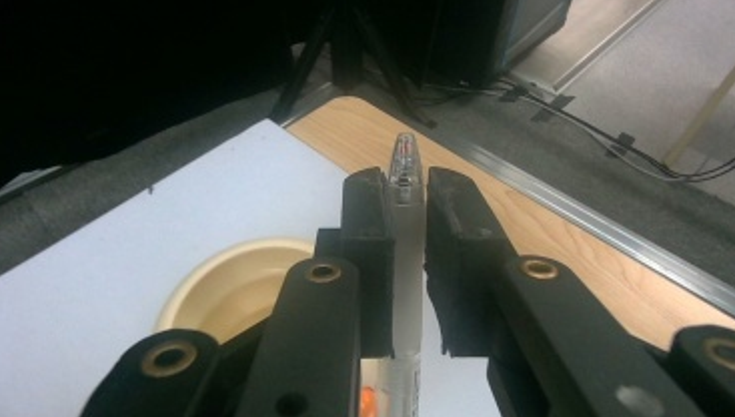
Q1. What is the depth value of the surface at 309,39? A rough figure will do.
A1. 1.36 meters.

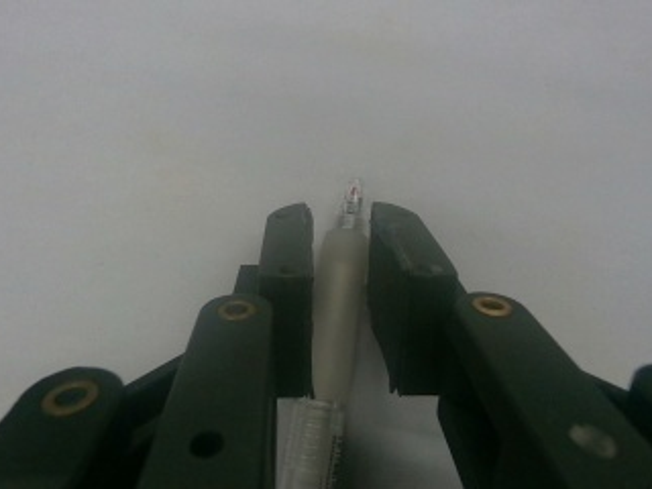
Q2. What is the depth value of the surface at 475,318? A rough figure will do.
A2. 0.07 meters.

